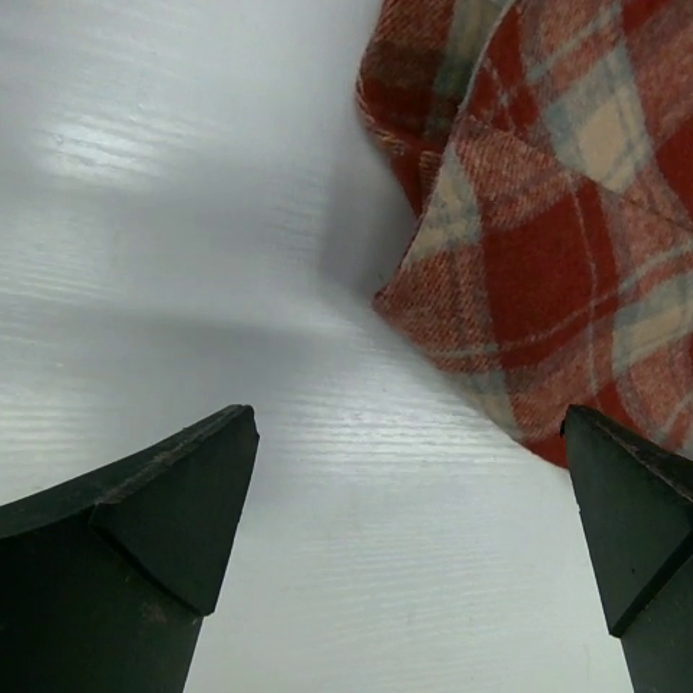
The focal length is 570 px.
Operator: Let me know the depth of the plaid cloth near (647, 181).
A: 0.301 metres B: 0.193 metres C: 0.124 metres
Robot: B
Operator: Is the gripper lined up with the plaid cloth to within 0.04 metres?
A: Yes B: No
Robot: B
